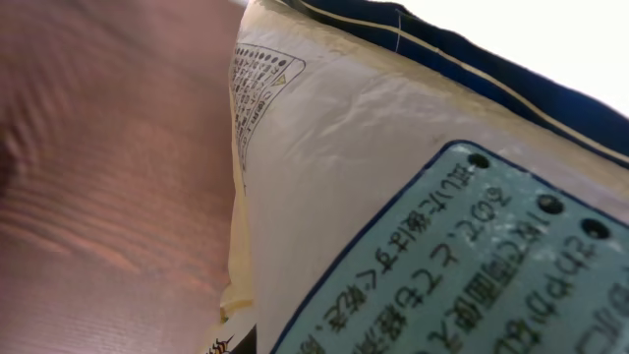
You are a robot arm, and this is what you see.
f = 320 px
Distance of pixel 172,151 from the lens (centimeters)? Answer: Roughly 33.2 centimeters.
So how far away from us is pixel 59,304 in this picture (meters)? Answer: Close to 0.267 meters.
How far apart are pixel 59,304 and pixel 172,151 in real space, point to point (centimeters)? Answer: Looks like 16.3 centimeters.
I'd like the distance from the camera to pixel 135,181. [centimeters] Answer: 31.2 centimeters, roughly.
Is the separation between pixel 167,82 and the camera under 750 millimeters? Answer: Yes
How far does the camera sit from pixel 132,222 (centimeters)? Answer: 30.2 centimeters from the camera.
